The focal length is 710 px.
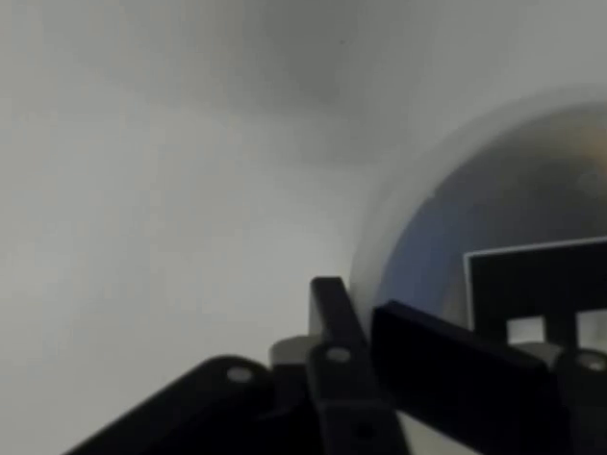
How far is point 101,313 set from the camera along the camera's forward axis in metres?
0.235

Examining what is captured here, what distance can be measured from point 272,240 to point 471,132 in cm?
7.4

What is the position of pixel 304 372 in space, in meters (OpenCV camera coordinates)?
(0.000, 0.027, 0.131)

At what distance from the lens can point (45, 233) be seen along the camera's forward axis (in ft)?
0.759

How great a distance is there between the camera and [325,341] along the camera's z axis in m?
0.134

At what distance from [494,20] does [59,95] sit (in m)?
0.145

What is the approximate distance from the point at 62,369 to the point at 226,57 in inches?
4.73

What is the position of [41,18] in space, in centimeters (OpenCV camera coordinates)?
(-8.6, -6.9, 22.5)

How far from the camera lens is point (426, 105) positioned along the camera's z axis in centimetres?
23.8

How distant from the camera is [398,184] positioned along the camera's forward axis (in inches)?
9.40

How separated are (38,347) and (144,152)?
0.077m

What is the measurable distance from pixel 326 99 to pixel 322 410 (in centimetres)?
14.8

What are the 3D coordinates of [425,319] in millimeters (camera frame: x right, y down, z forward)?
(24, 18, 144)

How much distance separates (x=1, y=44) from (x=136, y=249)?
81 mm

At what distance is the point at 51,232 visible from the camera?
23.1cm

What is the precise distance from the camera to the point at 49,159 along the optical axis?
0.752 ft

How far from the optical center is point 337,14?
23.3 cm

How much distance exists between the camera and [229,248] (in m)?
0.237
